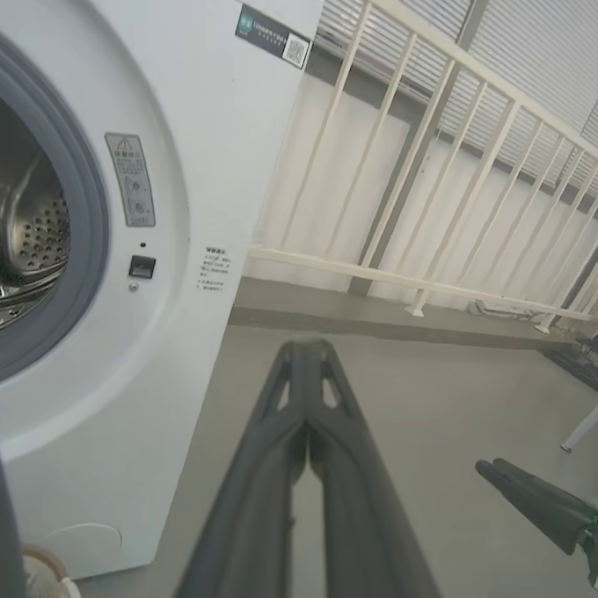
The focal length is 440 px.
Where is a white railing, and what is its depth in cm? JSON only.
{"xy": [566, 247], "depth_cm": 209.1}
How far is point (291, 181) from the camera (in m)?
1.349
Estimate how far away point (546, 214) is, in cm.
190.0
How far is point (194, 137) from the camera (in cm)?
35.6
